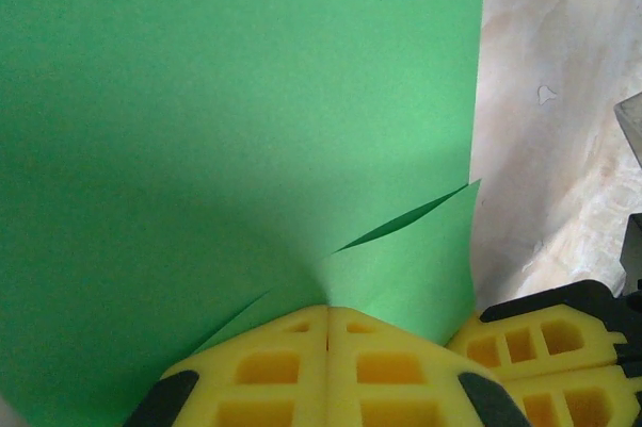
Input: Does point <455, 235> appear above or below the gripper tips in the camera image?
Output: Above
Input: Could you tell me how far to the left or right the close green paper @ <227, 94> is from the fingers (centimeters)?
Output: Left 1.5 centimeters
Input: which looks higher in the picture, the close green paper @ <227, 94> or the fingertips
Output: The close green paper @ <227, 94>
